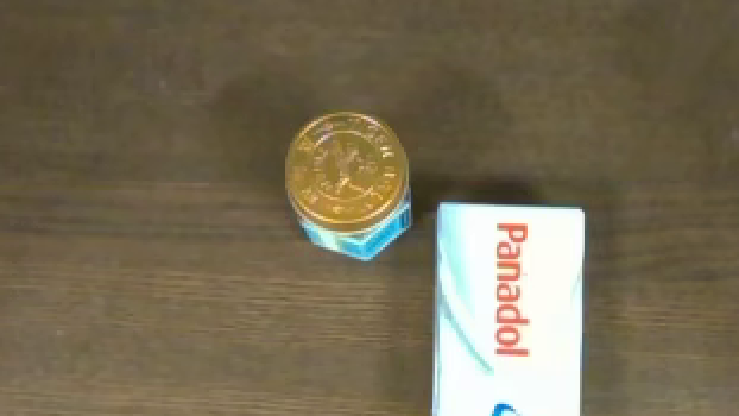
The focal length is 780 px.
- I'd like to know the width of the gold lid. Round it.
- 4 cm
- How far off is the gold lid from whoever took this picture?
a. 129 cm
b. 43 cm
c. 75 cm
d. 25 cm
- d
